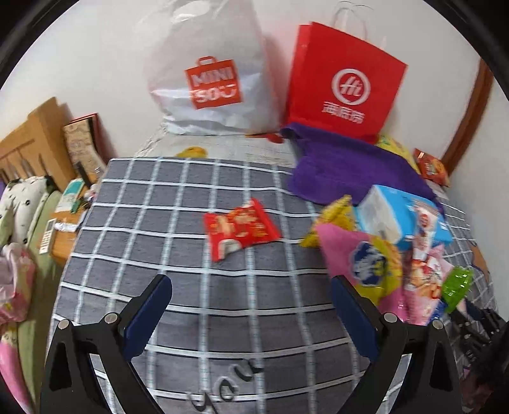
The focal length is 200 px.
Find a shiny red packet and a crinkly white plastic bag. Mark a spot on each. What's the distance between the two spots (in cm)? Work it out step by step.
Shiny red packet: at (239, 229), depth ≈ 18.9 cm
Crinkly white plastic bag: at (210, 70), depth ≈ 25.8 cm
Offset in the image plane ≈ 27.2 cm
Depth offset = 25.8 − 18.9 = 6.9 cm
Distance = √(offset in the image plane² + depth offset²) = √(27.2² + 6.9²) = 28.1 cm
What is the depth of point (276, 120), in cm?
38.4
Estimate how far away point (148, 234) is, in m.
0.192
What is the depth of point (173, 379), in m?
0.105
